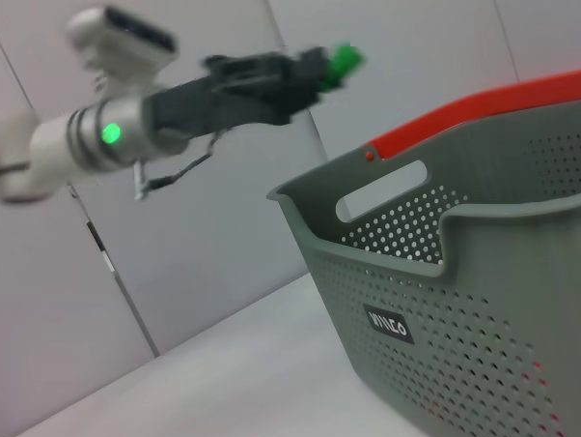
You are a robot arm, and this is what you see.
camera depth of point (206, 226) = 884 mm
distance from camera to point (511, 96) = 565 mm
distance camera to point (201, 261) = 887 mm
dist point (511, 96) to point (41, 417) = 728 mm
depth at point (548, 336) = 268 mm
